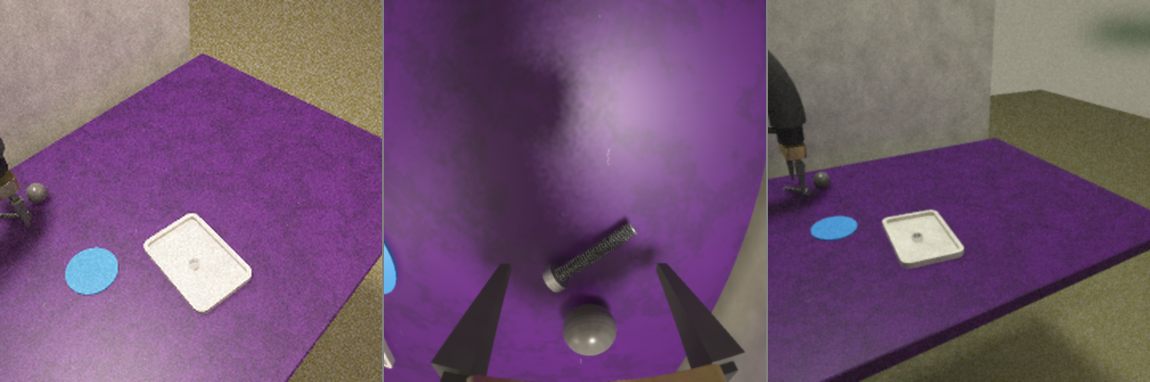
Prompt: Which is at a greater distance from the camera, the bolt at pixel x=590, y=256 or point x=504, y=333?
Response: That's point x=504, y=333.

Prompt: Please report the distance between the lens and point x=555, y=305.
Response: Close to 17.9 centimeters.

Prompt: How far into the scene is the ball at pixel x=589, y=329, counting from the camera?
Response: Roughly 14.6 centimeters.

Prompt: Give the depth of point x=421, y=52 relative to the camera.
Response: Maybe 11.6 centimeters.

